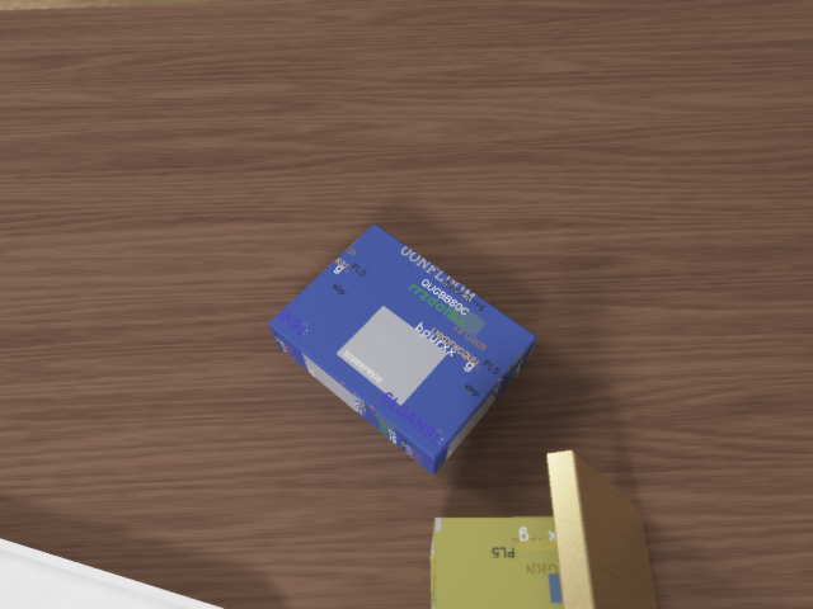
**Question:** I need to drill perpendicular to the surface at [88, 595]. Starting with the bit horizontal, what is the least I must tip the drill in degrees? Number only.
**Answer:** 90

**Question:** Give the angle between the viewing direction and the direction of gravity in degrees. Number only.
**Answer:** 29

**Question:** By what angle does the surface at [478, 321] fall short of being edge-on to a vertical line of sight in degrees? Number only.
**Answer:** 90

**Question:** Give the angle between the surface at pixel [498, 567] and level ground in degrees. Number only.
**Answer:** 0

